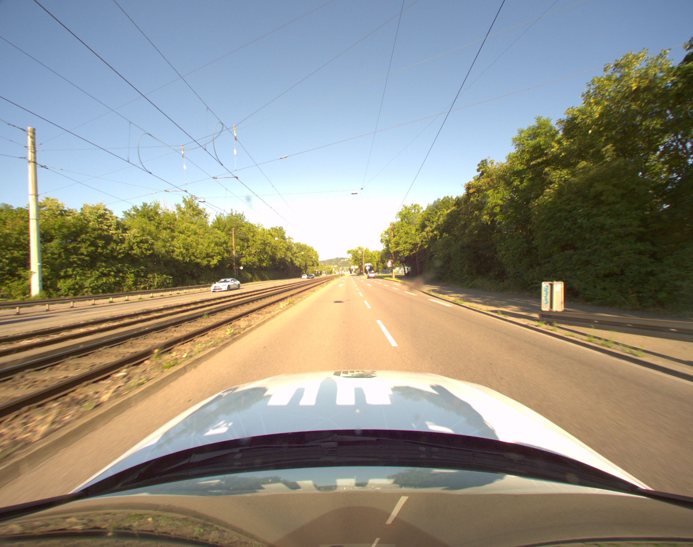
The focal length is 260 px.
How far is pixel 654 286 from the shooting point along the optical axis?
25.0 ft

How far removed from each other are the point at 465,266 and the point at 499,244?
3.66 m

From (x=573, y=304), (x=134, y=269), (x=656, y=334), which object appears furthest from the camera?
(x=134, y=269)

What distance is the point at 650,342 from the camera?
4.79 m

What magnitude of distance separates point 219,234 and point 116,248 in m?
25.6

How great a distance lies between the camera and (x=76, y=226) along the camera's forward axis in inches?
839

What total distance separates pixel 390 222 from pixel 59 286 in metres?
55.4

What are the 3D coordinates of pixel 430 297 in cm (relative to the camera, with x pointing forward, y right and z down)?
(1453, 445, 142)

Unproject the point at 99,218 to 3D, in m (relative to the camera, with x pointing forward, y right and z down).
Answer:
(24.91, -24.16, -5.11)

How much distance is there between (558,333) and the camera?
579 centimetres

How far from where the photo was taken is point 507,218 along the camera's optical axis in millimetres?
15659

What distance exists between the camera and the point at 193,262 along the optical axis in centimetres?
3769

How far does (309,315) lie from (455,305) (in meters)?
6.11

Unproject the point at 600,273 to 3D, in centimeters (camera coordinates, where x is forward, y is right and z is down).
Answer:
(1092, 1050, 5)

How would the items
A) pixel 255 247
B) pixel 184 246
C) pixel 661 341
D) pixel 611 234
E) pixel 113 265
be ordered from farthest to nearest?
pixel 255 247 → pixel 184 246 → pixel 113 265 → pixel 611 234 → pixel 661 341

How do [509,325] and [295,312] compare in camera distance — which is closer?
[509,325]

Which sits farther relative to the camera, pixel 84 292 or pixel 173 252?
pixel 173 252

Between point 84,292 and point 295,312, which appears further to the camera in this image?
point 84,292

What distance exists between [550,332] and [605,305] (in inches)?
189

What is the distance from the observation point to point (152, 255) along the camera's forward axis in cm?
2925

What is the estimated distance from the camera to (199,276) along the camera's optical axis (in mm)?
40598

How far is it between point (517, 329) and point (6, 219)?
34.2 metres

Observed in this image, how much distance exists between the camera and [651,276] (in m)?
7.99
